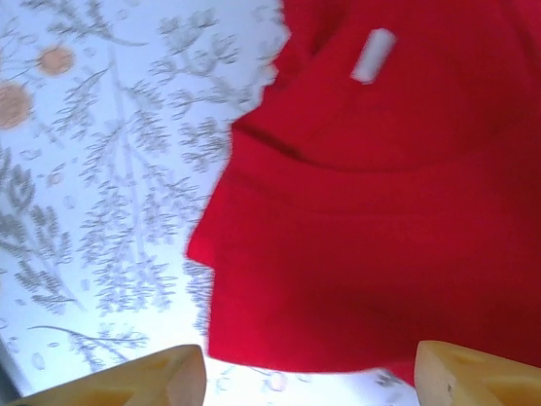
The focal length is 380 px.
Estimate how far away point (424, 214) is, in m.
0.181
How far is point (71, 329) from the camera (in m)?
0.196
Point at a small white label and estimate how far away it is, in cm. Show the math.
Location: (372, 55)
Endpoints: (360, 82), (387, 30)
Size in the image = sqrt((387 - 360)**2 + (82 - 30)**2) = 59 px
Physical size ~ 3.2 cm
Distance = focal length * physical size / size in the image = 380 * 3.2 / 59 = 20.6 cm
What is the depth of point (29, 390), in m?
0.192
